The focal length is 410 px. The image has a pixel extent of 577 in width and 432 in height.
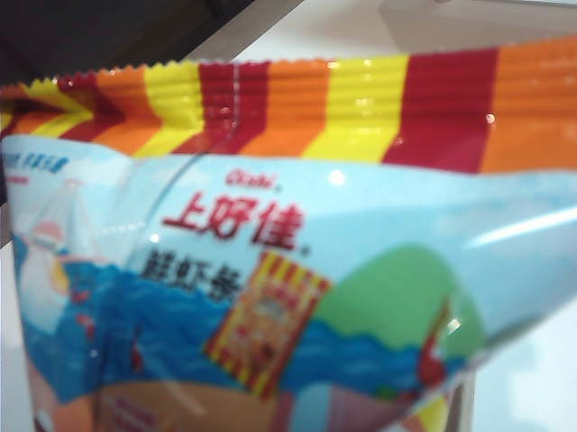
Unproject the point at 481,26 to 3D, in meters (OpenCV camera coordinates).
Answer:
(0.168, -0.168, 0.368)

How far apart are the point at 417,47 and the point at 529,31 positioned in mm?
91

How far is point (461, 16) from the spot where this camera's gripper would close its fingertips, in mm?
407

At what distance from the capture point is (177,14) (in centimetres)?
240.3

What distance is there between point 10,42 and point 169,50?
808 millimetres

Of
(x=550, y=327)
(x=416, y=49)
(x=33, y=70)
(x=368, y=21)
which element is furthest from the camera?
(x=33, y=70)

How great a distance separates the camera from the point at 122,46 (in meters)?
2.253

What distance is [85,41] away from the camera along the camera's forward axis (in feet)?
6.964

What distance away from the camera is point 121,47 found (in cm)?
225.0

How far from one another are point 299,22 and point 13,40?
1.965 m

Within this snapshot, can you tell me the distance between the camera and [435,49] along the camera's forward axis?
37.4 centimetres

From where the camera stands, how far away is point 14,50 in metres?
1.896

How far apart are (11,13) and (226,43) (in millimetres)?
1039

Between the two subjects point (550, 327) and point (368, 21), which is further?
point (368, 21)

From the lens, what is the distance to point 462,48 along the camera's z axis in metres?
0.359

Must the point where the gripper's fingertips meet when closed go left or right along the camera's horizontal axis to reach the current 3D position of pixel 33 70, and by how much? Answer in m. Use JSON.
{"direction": "left", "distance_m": 1.244}

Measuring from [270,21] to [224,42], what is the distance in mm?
287

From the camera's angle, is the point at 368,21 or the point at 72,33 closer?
the point at 368,21

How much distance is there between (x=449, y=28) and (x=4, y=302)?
0.494m

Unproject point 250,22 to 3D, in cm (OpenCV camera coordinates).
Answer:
(-25.6, -113.7, 242.6)

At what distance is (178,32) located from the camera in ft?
7.974

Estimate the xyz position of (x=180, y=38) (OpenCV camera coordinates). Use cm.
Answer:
(-67.0, -104.9, 244.4)

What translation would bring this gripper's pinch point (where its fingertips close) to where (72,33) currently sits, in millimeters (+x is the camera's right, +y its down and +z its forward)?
(-1105, -951, 1978)

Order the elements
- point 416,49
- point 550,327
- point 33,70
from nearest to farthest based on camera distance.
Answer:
point 550,327, point 416,49, point 33,70

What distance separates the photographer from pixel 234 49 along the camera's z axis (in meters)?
2.279
